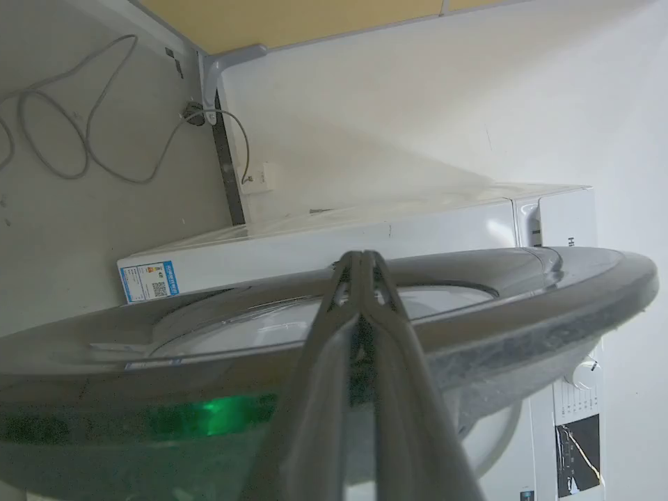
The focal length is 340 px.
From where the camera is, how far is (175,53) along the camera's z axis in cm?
92.6

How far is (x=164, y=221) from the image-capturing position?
0.822m

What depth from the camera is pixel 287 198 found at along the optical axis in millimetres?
1153

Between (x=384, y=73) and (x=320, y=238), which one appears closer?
(x=320, y=238)

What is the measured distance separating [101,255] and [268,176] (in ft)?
1.934

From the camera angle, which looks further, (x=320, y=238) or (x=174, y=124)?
(x=174, y=124)

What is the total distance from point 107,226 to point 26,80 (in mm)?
265

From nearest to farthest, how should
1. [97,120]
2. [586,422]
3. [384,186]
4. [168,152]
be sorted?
1. [586,422]
2. [97,120]
3. [168,152]
4. [384,186]

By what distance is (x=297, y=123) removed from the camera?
1.099m

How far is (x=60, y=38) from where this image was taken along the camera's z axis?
61.9 centimetres

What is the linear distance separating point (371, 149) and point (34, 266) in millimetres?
849

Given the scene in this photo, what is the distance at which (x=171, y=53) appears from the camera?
0.910 meters

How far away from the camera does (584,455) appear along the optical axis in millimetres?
536

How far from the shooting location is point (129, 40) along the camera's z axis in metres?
0.776

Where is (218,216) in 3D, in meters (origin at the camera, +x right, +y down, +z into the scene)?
(-0.340, -0.101, 1.041)

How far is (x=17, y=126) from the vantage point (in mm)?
539

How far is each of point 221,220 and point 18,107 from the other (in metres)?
0.551

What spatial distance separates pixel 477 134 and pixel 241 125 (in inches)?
29.78

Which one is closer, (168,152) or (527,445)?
(527,445)

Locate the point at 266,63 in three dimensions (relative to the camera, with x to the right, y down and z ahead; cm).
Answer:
(-21.5, -59.8, 108.7)

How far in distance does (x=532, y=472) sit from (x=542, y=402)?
0.426 feet

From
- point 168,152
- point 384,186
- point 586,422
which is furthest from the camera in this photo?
point 384,186

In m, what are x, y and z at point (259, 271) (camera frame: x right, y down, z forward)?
(-0.130, 0.037, 0.609)
